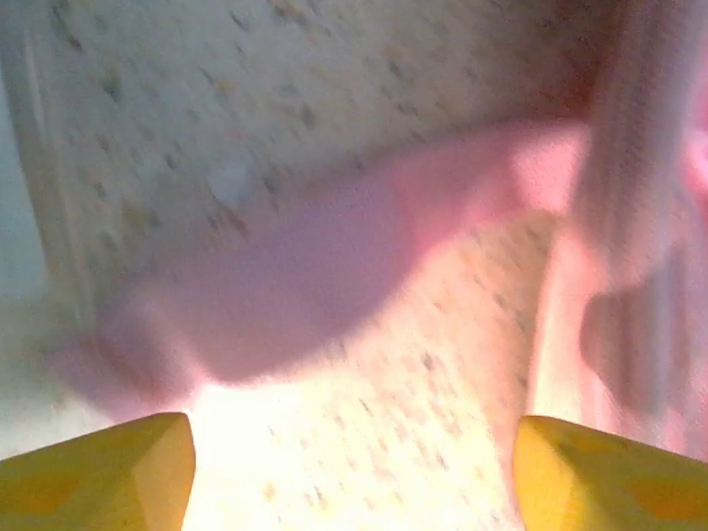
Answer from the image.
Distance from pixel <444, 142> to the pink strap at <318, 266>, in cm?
about 3.9cm
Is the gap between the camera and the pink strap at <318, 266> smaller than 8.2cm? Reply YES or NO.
NO
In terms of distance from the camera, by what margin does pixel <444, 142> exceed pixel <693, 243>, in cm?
about 2.5cm
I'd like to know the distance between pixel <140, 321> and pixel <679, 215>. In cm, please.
about 10.0cm
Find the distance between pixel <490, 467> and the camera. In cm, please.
about 17.0cm
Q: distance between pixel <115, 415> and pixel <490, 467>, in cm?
about 11.8cm
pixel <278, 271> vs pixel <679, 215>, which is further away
pixel <278, 271>
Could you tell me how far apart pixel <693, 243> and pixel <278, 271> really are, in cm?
about 7.8cm
